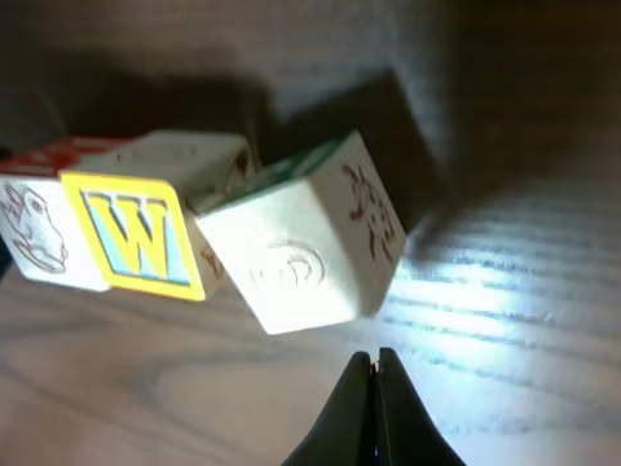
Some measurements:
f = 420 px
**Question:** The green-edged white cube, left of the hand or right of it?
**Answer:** That's left.

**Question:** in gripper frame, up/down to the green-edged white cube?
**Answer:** About 0.034m up.

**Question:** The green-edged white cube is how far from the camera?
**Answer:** It's 0.080m away.

